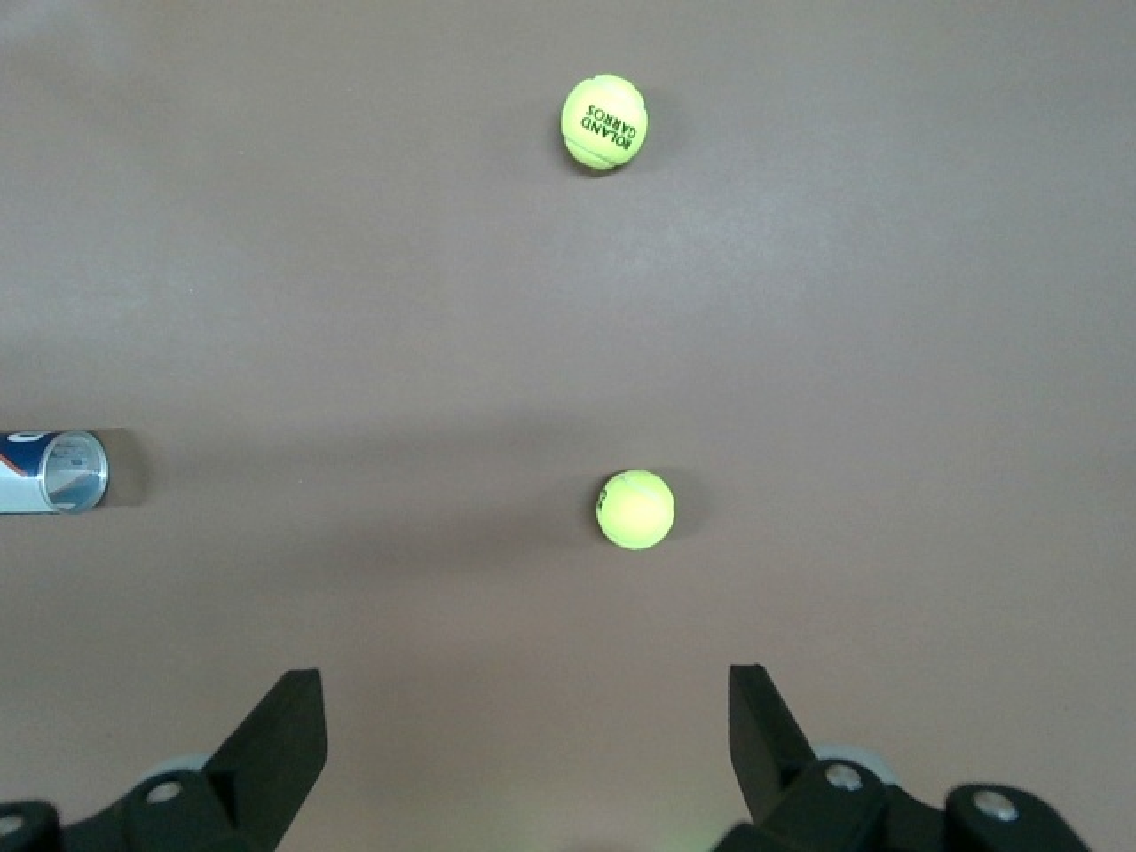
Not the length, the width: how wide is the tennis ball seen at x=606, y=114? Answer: about 0.068 m
